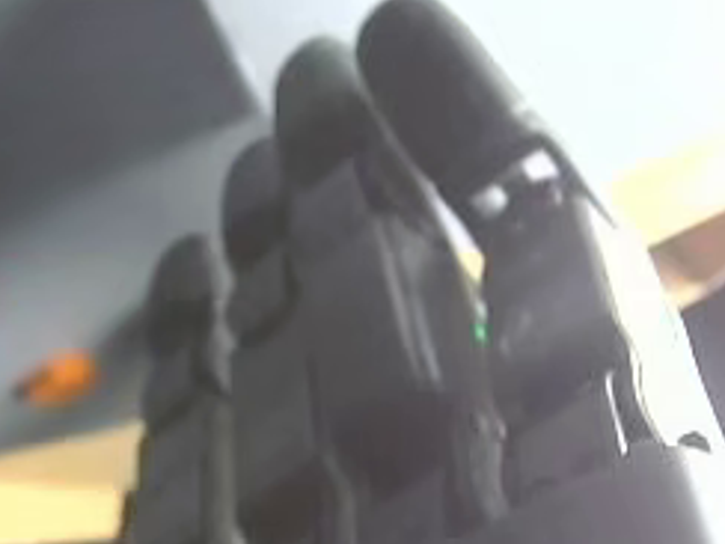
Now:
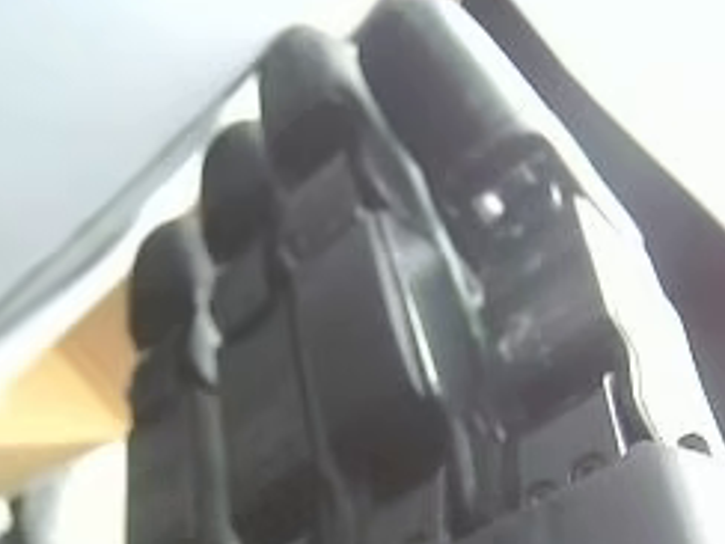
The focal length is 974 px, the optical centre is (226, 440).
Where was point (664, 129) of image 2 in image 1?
out of view
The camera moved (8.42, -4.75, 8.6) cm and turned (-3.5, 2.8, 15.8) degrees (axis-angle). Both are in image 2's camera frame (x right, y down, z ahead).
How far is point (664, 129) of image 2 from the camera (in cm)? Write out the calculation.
Match in image 1: out of view, so can't triangulate
Depth: about 46.0 cm
